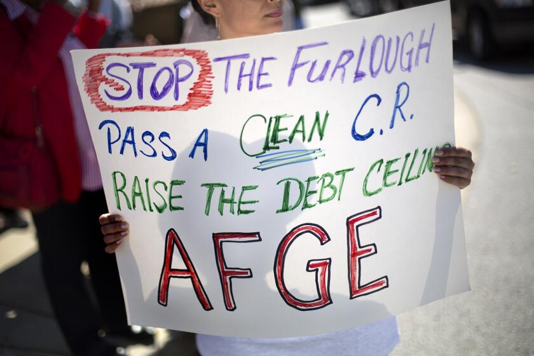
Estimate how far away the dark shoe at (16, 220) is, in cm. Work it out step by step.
Opposite edges: (4, 223), (28, 223)
True span across the view ~ 20.7 cm
Span in the image = 28 - 4 = 24 px
Focal length ~ 530 px
Distance from the camera = focal length * true span / span in the image = 530 * 20.7 / 24 = 457.1 cm
